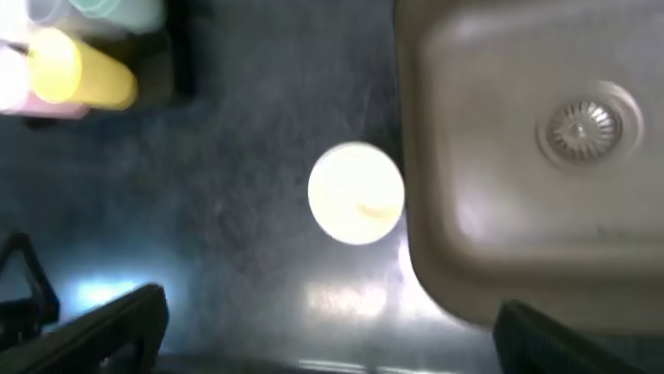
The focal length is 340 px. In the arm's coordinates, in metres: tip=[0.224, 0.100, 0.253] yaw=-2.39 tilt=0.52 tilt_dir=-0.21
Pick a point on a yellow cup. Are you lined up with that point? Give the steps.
Yellow cup: pixel (77, 76)
Where the gripper would land: (410, 209)
Gap right in the image ≈ -0.357 m
Gap up in the image ≈ 0.132 m
Image right, in the arm's axes = (cos(yaw), sin(yaw)) = (cos(-2.39), sin(-2.39)) = (-0.731, -0.683)
Image up, in the arm's axes = (-sin(yaw), cos(yaw)) = (0.683, -0.731)
Move = gap right * image right + gap up * image up = -0.357 * (-0.731, -0.683) + 0.132 * (0.683, -0.731) = (0.351, 0.147) m
New position = tip + move = (0.224, 0.100) + (0.351, 0.147) = (0.575, 0.247) m
Length of the move = sqrt(0.351^2 + 0.147^2) = 0.381 m
Lined up (within 0.02 m)? 0.381 >= 0.02, so no
